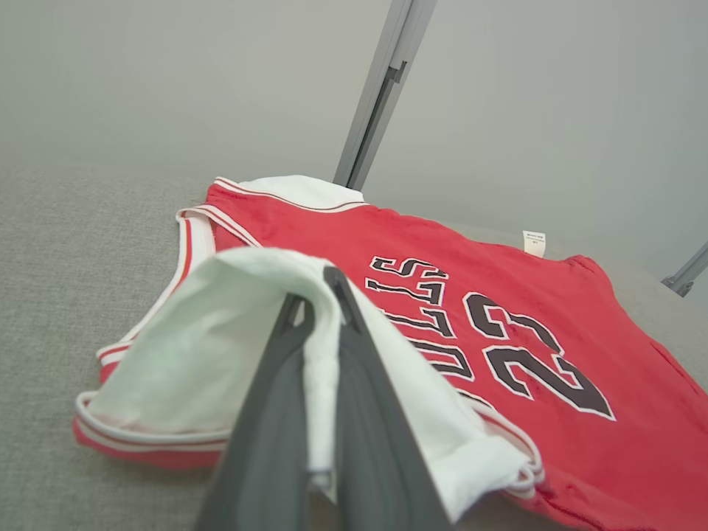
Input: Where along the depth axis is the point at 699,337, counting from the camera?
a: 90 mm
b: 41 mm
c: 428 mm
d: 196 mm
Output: c: 428 mm
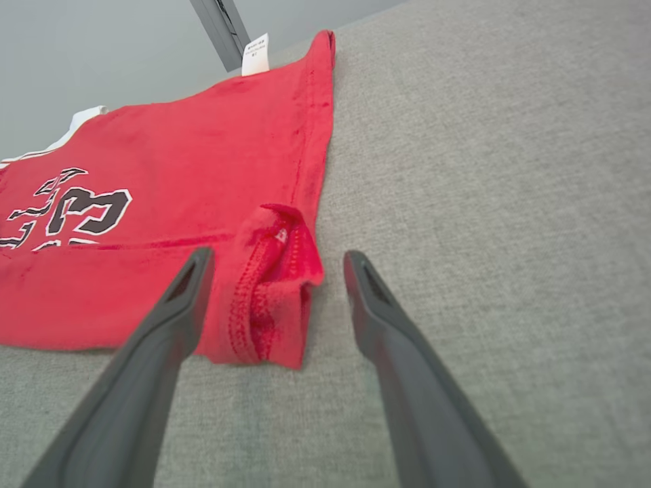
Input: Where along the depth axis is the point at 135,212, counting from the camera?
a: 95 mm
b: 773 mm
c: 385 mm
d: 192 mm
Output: d: 192 mm
